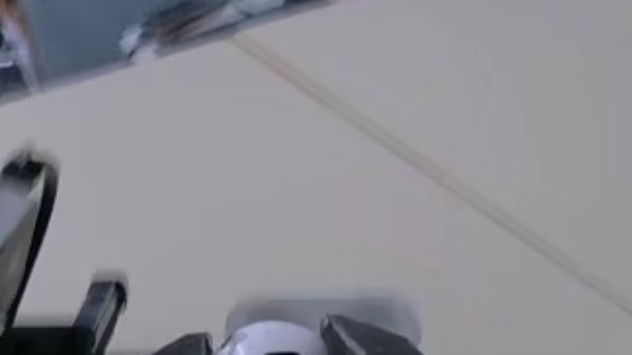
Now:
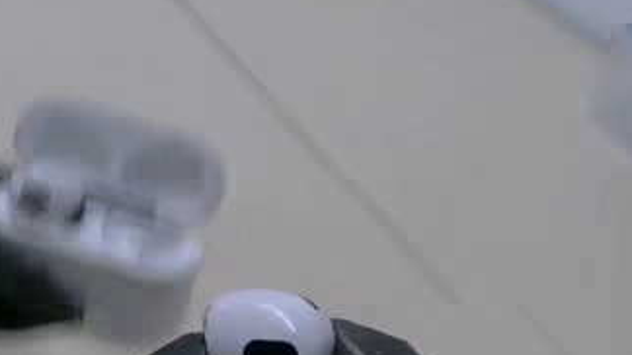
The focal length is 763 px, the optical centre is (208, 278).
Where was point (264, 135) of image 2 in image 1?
[445, 223]
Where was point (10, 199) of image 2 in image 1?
out of view
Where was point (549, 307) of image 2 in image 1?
out of view
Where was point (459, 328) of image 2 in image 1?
out of view
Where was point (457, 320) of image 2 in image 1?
out of view
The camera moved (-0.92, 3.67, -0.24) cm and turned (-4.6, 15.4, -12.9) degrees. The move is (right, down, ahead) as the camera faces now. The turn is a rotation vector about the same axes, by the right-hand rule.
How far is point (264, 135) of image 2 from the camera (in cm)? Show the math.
Same point in image 1: (445, 223)
Lens distortion: small
With the camera's turn undone = (445, 223) rotated by (4.6, -15.4, 12.9) degrees = (248, 195)
Shift in y = 195 - 135 = 60 px
Pixels from centre = 195 - 278 = -83 px
Depth = (focal length * move down - pixels from centre * move ahead) / shift = (763 * 3.67 - (-83) * (-0.24)) / 60 = (2800.21 - 19.92) / 60 = 2780.29 / 60 = 46.3 cm
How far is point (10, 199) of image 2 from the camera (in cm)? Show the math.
Same point in image 1: out of view, so can't triangulate
Depth ~ 17.0 cm
